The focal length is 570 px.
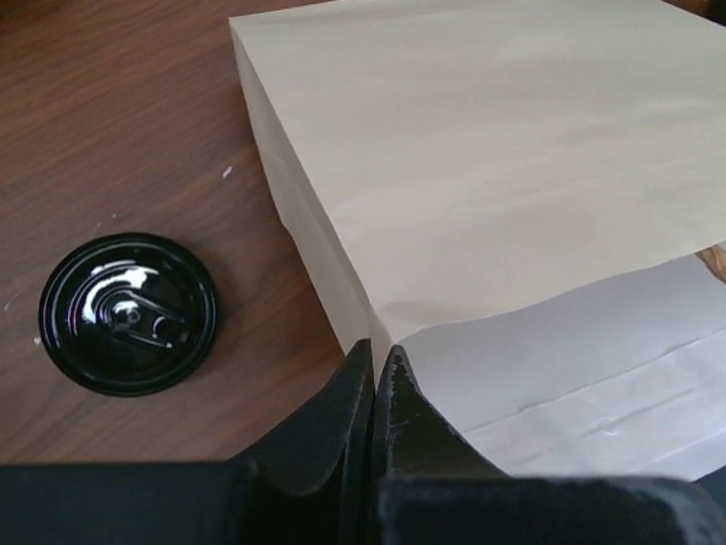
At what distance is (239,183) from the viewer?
374mm

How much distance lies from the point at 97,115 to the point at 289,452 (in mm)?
344

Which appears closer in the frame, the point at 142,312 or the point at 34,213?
the point at 142,312

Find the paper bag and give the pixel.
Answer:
(548, 136)

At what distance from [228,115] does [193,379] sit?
6.72 inches

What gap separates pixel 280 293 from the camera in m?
0.38

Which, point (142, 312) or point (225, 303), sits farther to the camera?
point (225, 303)

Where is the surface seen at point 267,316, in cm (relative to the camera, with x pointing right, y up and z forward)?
(-6.1, -2.9, 37.5)

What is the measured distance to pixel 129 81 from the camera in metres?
0.36

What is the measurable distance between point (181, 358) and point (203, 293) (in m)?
0.04

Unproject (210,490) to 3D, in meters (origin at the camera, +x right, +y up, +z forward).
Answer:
(-0.009, -0.013, 0.034)

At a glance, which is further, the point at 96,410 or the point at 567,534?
the point at 96,410

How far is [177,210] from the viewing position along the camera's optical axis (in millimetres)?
367

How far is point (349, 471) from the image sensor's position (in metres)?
0.08

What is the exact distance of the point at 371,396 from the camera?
0.11 metres

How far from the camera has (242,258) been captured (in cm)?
37.3

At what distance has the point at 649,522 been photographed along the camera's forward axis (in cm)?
3.1
